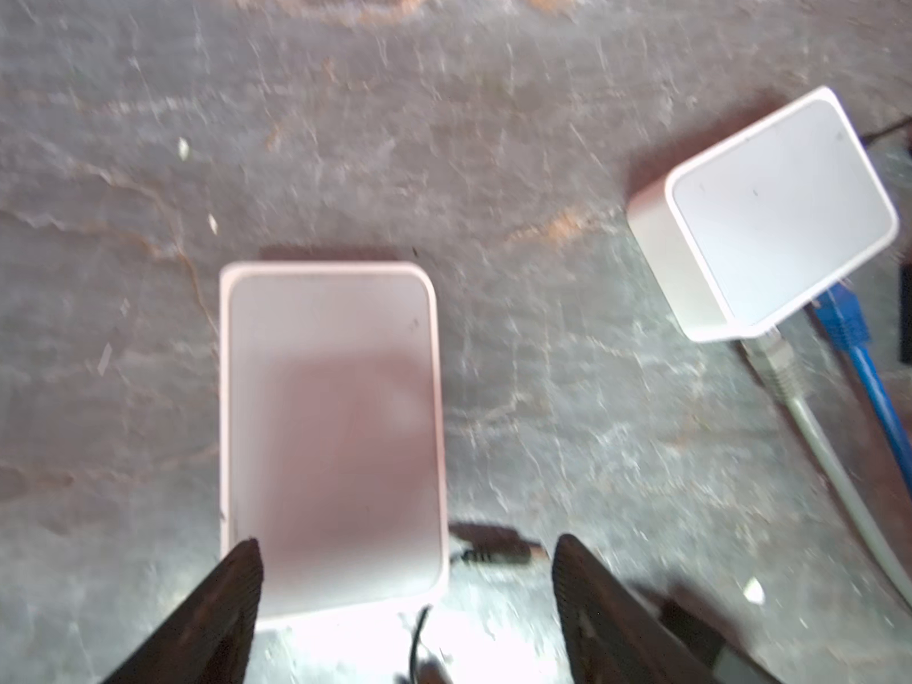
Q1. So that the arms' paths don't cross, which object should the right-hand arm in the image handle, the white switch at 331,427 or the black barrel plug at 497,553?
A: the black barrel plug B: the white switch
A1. A: the black barrel plug

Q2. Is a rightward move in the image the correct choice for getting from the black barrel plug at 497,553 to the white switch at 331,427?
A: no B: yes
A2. A: no

